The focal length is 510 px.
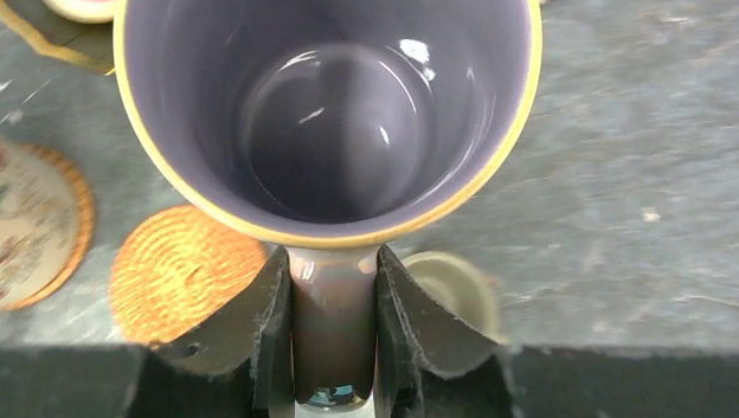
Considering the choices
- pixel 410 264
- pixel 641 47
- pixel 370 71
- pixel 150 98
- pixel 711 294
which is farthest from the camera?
pixel 641 47

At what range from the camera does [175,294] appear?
32.0cm

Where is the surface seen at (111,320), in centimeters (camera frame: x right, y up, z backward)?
(-16.3, -7.0, -31.6)

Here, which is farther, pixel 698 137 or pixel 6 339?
pixel 698 137

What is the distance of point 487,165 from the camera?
10.1 centimetres

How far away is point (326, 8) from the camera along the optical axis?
0.139 metres

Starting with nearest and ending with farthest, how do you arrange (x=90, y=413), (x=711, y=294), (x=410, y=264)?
(x=90, y=413), (x=410, y=264), (x=711, y=294)

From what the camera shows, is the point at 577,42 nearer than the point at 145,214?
No

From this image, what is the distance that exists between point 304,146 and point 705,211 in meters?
0.325

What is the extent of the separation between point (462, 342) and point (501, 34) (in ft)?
0.219

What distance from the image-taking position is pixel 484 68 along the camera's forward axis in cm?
11.8

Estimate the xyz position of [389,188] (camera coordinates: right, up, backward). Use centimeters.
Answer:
(0.5, 0.6, -14.9)

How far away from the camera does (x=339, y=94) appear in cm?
15.1

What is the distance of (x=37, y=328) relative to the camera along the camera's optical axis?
31.1 centimetres

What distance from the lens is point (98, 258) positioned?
32.1 cm

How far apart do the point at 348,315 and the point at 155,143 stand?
0.181ft

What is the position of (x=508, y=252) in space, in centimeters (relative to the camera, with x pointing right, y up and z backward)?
(9.1, -2.9, -34.4)

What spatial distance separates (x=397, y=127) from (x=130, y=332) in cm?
25.0

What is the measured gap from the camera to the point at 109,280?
319 mm

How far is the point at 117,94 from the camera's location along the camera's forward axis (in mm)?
339

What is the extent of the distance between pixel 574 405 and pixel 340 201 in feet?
0.390

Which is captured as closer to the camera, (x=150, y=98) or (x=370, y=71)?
(x=150, y=98)
